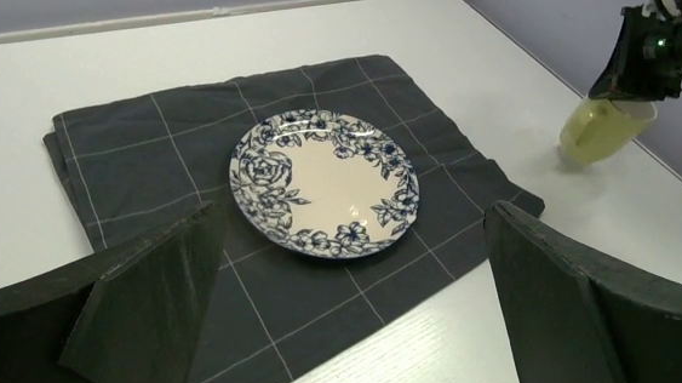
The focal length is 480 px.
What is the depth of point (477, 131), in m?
0.689
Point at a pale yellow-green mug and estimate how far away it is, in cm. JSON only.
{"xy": [602, 124], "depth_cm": 59.5}
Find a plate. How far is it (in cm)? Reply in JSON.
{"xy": [327, 187], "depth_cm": 53.9}
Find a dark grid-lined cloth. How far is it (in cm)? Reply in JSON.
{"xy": [136, 160], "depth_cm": 49.6}
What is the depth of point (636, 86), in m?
0.513
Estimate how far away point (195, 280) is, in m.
0.123
